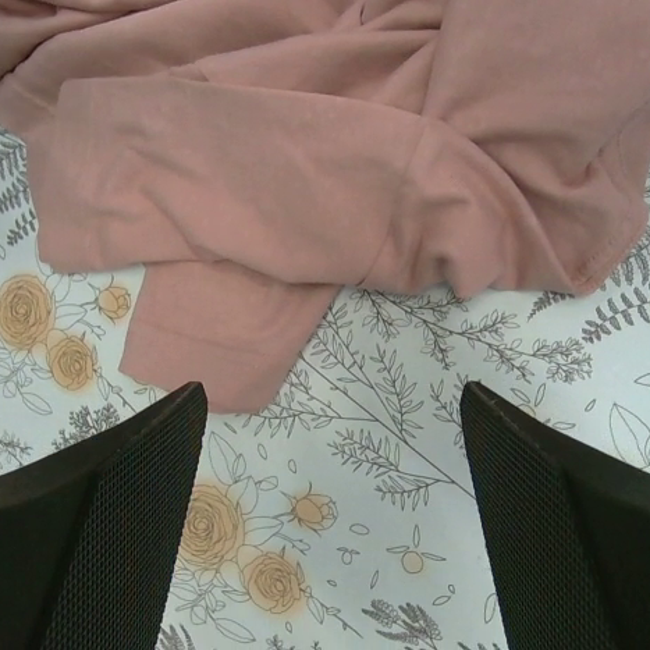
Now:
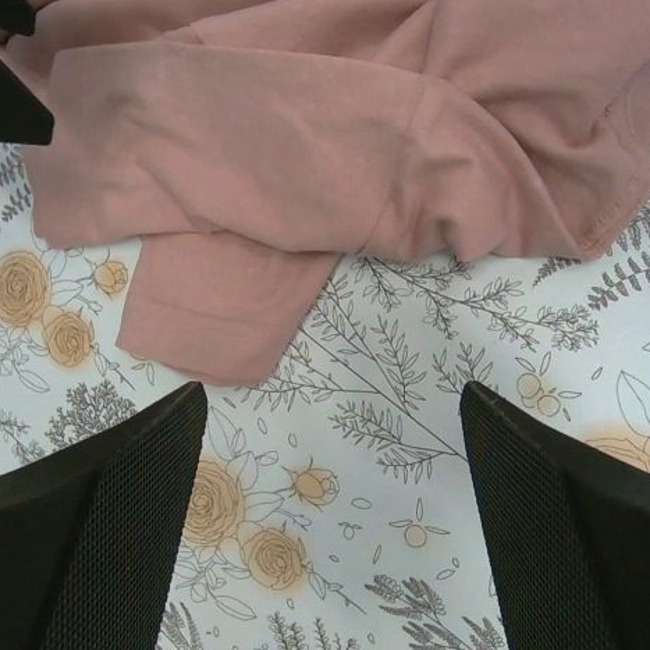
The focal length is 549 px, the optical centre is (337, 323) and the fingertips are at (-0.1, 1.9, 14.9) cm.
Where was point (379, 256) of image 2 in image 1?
[378, 288]
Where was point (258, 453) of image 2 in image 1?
[258, 478]
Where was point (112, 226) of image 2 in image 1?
[115, 252]
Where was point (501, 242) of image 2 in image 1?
[497, 277]
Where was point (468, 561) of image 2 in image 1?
[464, 587]
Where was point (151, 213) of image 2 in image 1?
[153, 241]
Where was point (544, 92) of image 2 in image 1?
[540, 134]
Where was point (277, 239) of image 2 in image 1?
[278, 269]
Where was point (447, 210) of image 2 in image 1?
[445, 247]
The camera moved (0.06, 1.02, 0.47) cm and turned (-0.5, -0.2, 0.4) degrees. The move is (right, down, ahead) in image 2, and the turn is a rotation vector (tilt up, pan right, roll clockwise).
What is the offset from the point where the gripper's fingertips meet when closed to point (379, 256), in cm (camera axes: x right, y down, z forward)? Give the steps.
In image 1: (378, 288)
Lens distortion: small
Without the rotation = (378, 288) rotated by (0.5, 0.2, -0.4) degrees = (380, 283)
Shift in y = 283 - 256 = 27 px
Pixels from centre = 283 - 323 = -40 px
Depth = (focal length * move down - pixels from centre * move ahead) / shift = (549 * 1.02 - (-40) * 0.47) / 27 = (559.98 - (-18.8)) / 27 = 578.78 / 27 = 21.4 cm
Right of the camera = (x - centre x) * depth / focal length = (379 - 337) * 21.4 / 549 = 1.6 cm
Down from the camera = (y - centre y) * depth / focal length = (256 - 323) * 21.4 / 549 = -2.6 cm
From the fingertips = (right, down, depth) - fingertips = (1.6, -2.6, 21.4) - (-0.1, 1.9, 14.9) = (1.7, -4.5, 6.5) cm
Would the fingertips close on that exact spot? no
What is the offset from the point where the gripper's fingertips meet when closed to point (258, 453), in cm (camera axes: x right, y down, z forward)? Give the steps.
In image 1: (258, 478)
Lens distortion: small
Without the rotation = (258, 478) rotated by (0.5, 0.2, -0.4) degrees = (261, 473)
Shift in y = 473 - 453 = 20 px
Pixels from centre = 473 - 323 = 150 px
Depth = (focal length * move down - pixels from centre * move ahead) / shift = (549 * 1.02 - 150 * 0.47) / 20 = (559.98 - 70.5) / 20 = 489.48 / 20 = 24.5 cm
Right of the camera = (x - centre x) * depth / focal length = (258 - 337) * 24.5 / 549 = -3.5 cm
Down from the camera = (y - centre y) * depth / focal length = (453 - 323) * 24.5 / 549 = 5.8 cm
From the fingertips = (right, down, depth) - fingertips = (-3.5, 5.8, 24.5) - (-0.1, 1.9, 14.9) = (-3.4, 3.9, 9.6) cm
Would the fingertips close on that exact spot? no
